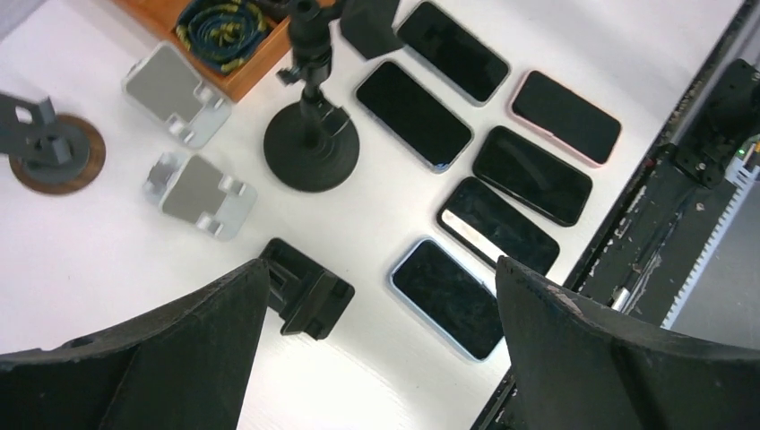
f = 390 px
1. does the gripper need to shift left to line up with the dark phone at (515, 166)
no
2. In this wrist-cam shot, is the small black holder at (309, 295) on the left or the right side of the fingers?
left
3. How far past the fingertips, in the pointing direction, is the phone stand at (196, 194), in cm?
approximately 18.0 cm
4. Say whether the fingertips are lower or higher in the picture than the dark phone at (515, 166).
lower
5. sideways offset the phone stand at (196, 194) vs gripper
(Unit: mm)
184 mm left
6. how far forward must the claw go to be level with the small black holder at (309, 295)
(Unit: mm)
approximately 87 mm
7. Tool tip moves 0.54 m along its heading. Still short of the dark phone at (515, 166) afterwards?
no
